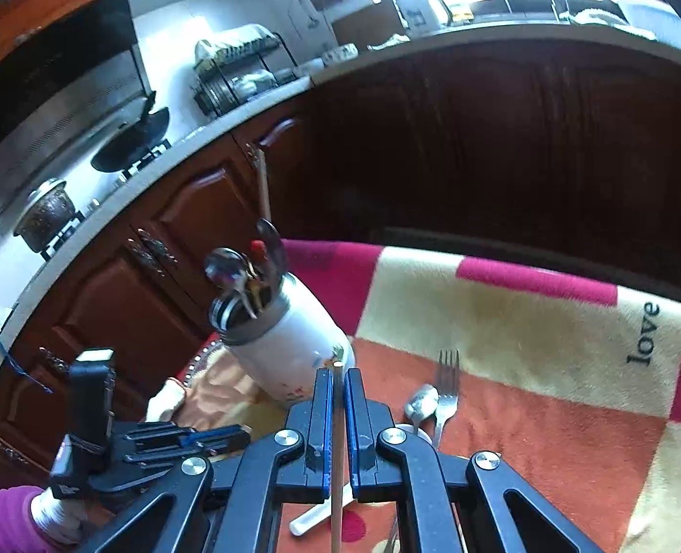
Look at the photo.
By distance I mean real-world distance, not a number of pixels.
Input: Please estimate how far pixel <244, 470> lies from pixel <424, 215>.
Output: About 1170 millimetres.
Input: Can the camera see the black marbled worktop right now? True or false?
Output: False.
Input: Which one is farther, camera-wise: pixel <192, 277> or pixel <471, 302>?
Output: Pixel <192, 277>.
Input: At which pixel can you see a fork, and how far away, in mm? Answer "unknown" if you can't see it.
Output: <446, 389>, 243 millimetres
